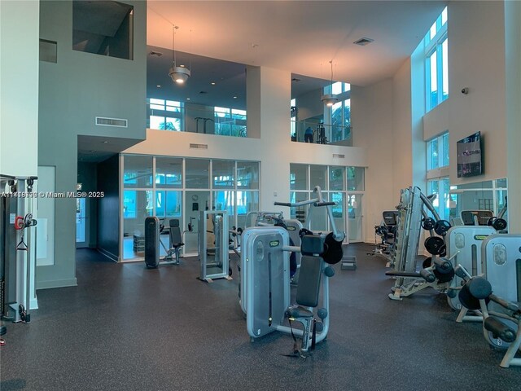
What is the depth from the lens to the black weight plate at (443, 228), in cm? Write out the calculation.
Edge pixels: (446, 220), (436, 234)
Real span across the view ~ 27.1 cm
Span in the image = sqrt((446 - 436)**2 + (234 - 220)**2) = 17 px
Focal length ~ 360 px
Distance = focal length * real span / span in the image = 360 * 27.1 / 17 = 573.9 cm
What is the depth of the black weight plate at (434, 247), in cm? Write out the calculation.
Edge pixels: (424, 246), (445, 246)
Real span across the view ~ 33.1 cm
Span in the image = 445 - 424 = 21 px
Distance = focal length * real span / span in the image = 360 * 33.1 / 21 = 567.4 cm
